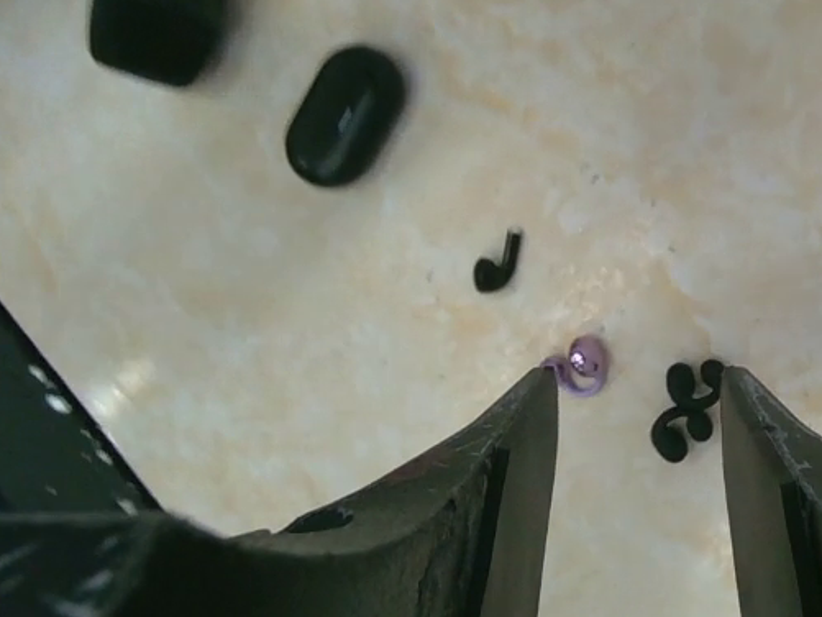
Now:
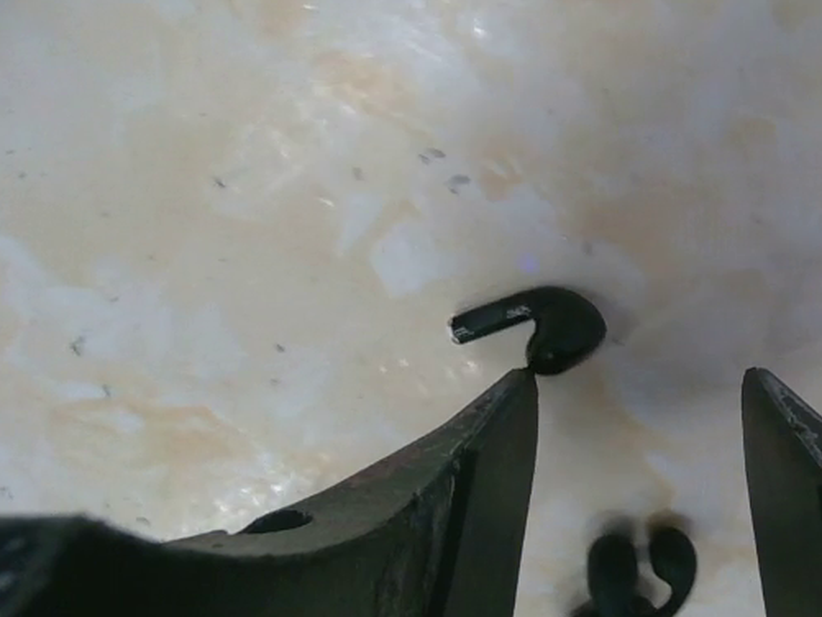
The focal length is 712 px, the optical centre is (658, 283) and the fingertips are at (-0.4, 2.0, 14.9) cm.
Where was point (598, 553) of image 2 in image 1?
[672, 371]
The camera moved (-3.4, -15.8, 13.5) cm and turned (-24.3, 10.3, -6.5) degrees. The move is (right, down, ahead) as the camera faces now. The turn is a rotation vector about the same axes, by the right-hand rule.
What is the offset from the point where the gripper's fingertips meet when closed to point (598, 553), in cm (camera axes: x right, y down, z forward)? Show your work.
Match in image 1: (672, 371)
Lens distortion: small
With the camera's turn undone = (672, 371) rotated by (24.3, -10.3, 6.5) degrees = (547, 54)
Parallax in y = 54 - 553 = -499 px
Pixels from centre = 54 - 283 = -229 px
Depth = (focal length * move down - pixels from centre * move ahead) / parallax = (712 * (-15.8) - (-229) * 13.5) / (-499) = (-11249.6 - (-3091.5)) / (-499) = -8158.1 / (-499) = 16.3 cm
Right of the camera = (x - centre x) * depth / focal length = (598 - 658) * 16.3 / 712 = -1.4 cm
Down from the camera = (y - centre y) * depth / focal length = (553 - 283) * 16.3 / 712 = 6.2 cm
Offset = (right, down, depth) - fingertips = (-1.4, 6.2, 16.3) - (-0.4, 2.0, 14.9) = (-1.0, 4.2, 1.4) cm
Between the fingers? no
